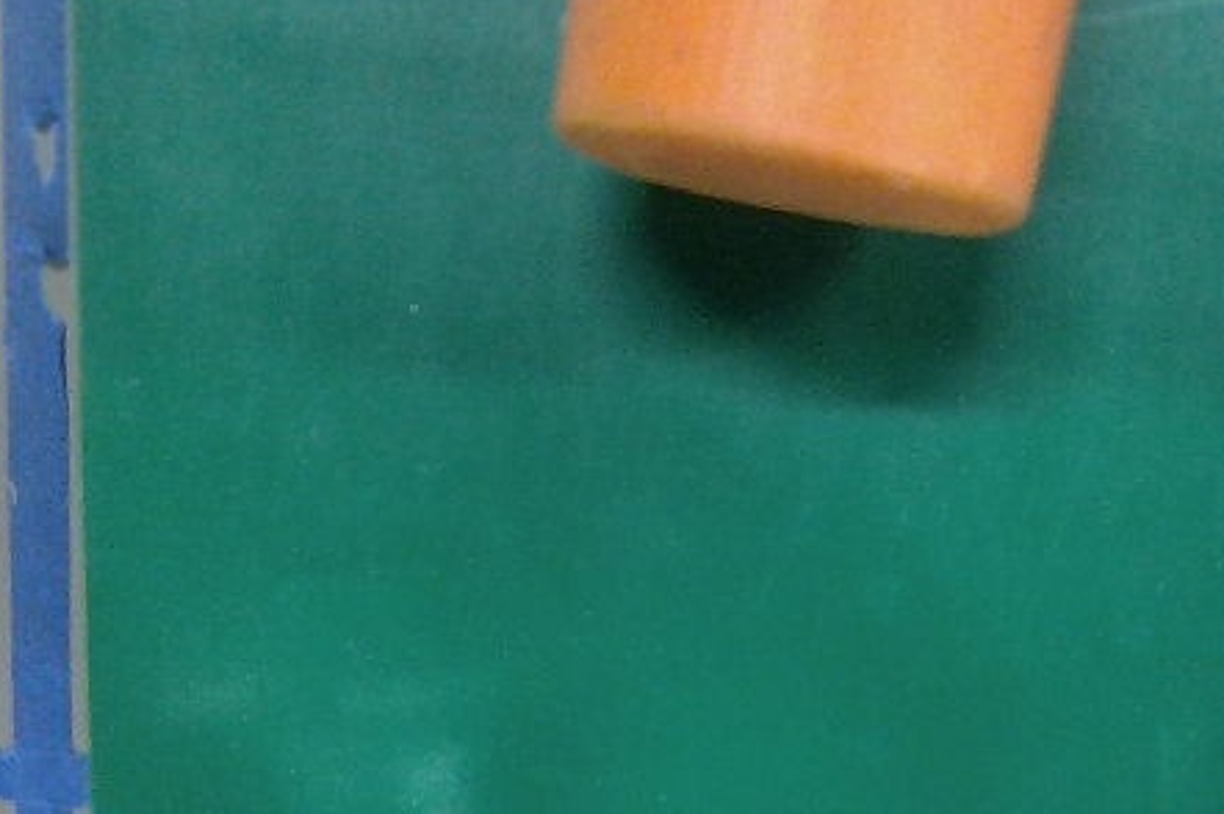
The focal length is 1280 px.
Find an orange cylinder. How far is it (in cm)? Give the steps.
Pixel: (832, 73)
Edges: (560, 81), (1056, 81)
Span in the image = 1056 - 560 = 496 px
True span ≈ 4.5 cm
Depth = focal length · true span / span in the image = 1280 · 4.5 / 496 = 11.6 cm
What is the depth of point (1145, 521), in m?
0.148
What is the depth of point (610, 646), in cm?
15.0
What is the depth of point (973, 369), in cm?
14.4
